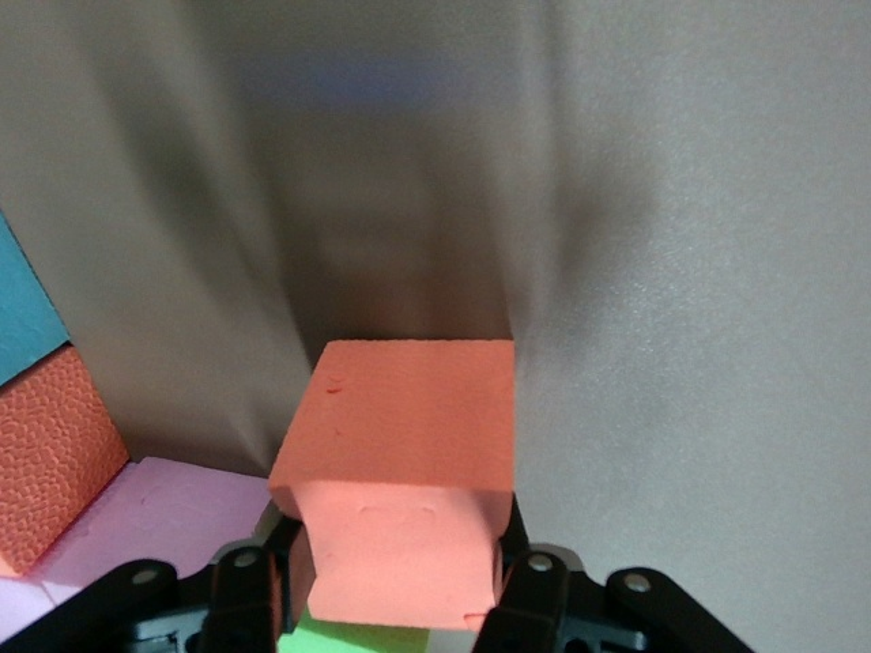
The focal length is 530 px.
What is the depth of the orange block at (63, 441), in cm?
20.5
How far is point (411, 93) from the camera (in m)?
0.130
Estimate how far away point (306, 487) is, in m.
0.123
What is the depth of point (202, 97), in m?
0.140
